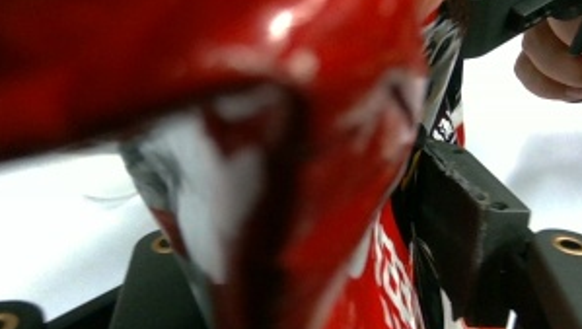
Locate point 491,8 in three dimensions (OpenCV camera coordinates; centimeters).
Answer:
(6.1, -4.8, 12.5)

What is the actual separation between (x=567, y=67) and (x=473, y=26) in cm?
10.2

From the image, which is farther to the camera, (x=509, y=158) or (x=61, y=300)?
(x=509, y=158)

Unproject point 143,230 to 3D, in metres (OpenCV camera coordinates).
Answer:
(-0.069, 0.031, 0.203)

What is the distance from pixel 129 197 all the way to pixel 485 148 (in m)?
0.234

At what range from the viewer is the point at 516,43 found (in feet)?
1.419

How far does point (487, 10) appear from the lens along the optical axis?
0.124 meters

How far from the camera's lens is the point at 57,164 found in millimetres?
220

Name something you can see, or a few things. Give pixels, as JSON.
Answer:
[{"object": "pouch", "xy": [300, 108]}]

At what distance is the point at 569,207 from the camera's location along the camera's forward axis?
265 millimetres

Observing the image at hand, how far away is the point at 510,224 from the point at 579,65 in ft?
0.561

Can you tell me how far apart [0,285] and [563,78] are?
0.877ft

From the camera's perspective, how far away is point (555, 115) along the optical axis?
13.48 inches

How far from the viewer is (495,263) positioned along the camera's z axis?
0.072 m

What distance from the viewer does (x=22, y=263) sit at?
0.597 ft

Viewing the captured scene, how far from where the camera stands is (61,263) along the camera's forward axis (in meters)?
0.185
